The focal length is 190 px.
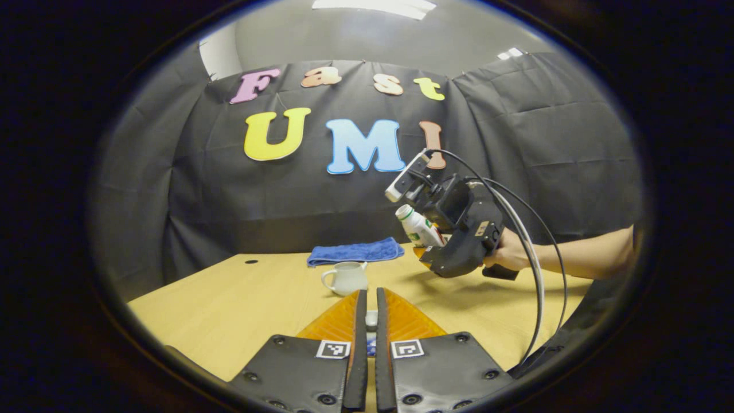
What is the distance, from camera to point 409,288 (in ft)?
1.214

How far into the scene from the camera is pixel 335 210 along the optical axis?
810 mm

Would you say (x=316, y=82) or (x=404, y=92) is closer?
(x=316, y=82)

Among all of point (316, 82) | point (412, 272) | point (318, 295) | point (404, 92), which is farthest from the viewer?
point (404, 92)

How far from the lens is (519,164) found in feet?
2.197

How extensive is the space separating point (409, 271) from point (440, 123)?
100.6 centimetres

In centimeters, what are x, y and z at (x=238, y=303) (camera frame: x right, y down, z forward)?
(-28.0, 22.7, 27.6)

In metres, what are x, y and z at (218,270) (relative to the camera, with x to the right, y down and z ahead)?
(-0.552, 0.247, 0.477)

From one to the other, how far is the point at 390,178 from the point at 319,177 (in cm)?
33.4

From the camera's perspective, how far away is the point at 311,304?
1.030ft

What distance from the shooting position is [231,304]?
0.266 metres

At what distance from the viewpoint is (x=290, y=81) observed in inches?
30.96

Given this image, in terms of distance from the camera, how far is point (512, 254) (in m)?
0.196

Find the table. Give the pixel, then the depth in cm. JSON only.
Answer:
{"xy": [230, 298], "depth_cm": 29.1}

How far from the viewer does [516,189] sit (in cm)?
69.2

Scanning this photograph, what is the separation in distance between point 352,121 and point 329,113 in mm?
140

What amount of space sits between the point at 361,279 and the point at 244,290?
311 millimetres

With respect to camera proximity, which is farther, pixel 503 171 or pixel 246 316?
pixel 503 171
